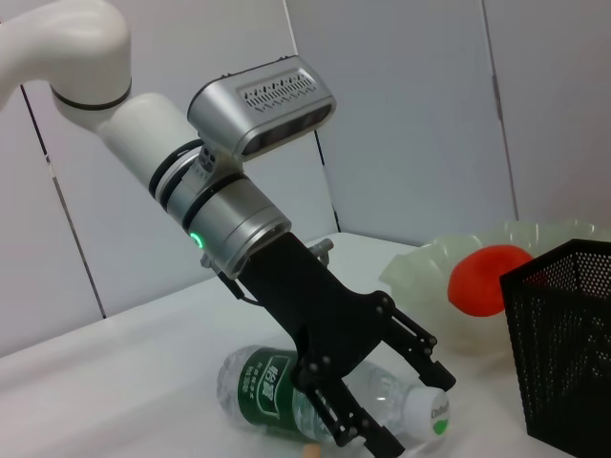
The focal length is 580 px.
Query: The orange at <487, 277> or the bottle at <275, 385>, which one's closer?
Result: the bottle
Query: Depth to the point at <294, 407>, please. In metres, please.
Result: 0.397m
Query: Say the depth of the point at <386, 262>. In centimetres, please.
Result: 78.3cm
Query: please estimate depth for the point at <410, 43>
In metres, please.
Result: 0.693m
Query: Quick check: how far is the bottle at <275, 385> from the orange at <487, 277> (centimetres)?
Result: 21.4cm
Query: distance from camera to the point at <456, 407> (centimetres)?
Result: 42.3cm
